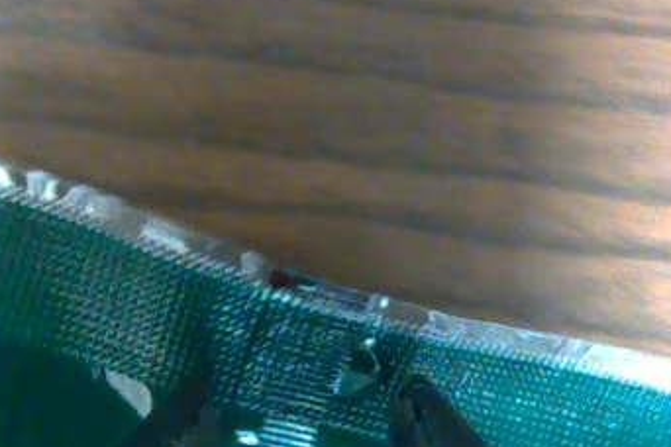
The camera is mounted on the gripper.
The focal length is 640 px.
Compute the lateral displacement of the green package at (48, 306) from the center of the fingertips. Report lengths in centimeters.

left: 3.5

